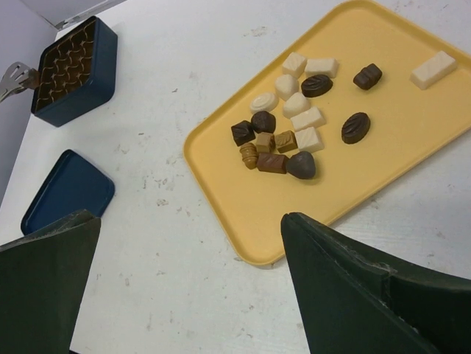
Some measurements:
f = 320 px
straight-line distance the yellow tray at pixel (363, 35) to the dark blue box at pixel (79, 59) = 53.9cm.
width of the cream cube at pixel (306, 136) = 2.5cm.
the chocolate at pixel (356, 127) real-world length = 3.6cm.
